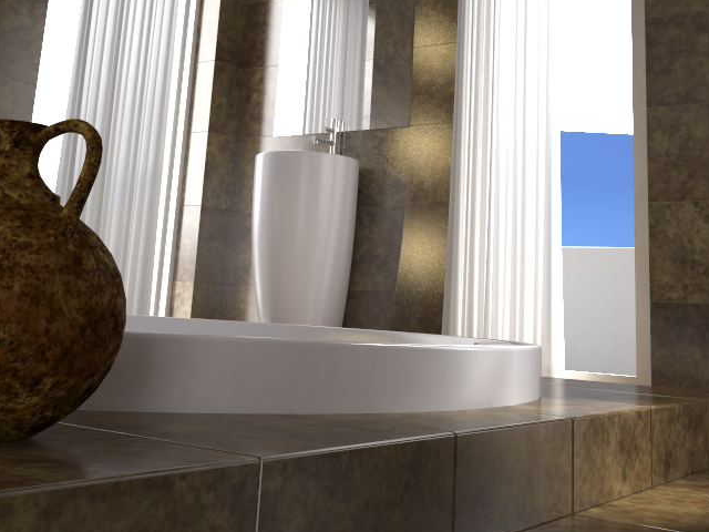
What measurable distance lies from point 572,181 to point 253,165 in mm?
14368

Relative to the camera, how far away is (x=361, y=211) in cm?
429

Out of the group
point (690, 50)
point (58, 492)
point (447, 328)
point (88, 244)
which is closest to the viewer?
point (58, 492)

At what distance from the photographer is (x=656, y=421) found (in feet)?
5.51

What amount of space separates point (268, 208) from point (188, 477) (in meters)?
3.29

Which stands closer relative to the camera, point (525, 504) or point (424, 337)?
point (525, 504)

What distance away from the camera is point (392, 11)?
14.0ft

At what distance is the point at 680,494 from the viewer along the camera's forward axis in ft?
5.22

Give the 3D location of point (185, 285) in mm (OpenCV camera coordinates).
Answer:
(-792, 82, 4587)

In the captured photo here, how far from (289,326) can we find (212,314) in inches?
78.3

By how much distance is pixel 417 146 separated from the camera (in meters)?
4.15

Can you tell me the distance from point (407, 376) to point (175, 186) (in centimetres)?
350

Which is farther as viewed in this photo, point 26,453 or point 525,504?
point 525,504

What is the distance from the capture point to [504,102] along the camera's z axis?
392cm

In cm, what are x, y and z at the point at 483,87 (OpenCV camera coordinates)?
(54, -74, 393)

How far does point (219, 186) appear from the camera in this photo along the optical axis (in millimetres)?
4680

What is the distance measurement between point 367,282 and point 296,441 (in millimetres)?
3301

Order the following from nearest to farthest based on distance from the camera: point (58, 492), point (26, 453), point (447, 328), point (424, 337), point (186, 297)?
point (58, 492) < point (26, 453) < point (424, 337) < point (447, 328) < point (186, 297)

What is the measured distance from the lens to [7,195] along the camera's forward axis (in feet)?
2.71

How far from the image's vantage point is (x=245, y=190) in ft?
15.4

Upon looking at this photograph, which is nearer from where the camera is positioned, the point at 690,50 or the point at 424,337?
the point at 424,337

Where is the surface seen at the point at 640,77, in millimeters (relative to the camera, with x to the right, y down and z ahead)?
(1129, -737, 3705)

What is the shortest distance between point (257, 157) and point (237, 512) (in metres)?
3.39
